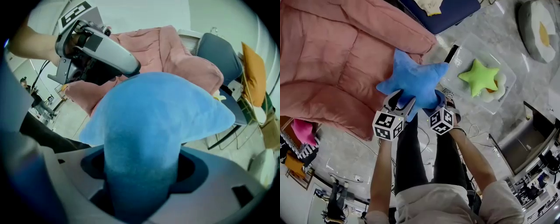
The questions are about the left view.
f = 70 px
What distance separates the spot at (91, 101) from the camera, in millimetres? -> 275 mm
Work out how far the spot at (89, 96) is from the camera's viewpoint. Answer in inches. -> 10.4 in
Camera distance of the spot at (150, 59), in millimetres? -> 454 mm
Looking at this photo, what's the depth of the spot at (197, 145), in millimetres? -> 468 mm
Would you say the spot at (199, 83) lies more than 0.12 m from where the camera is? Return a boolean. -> true
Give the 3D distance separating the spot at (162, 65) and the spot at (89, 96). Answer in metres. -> 0.527 m
